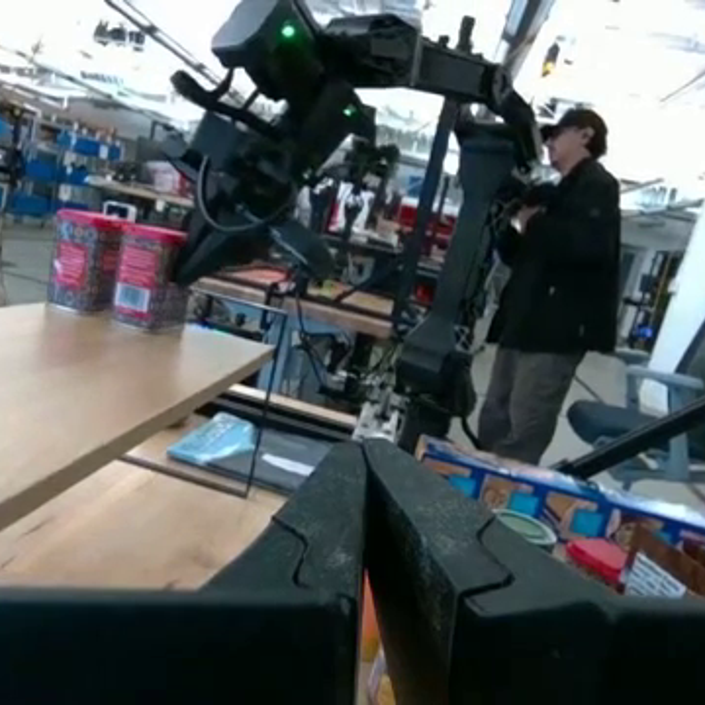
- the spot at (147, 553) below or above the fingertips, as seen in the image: below
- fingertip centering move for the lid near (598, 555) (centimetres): right by 20.2 / down by 22.8
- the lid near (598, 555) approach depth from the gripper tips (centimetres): 27.5
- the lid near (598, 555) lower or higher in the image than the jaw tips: lower
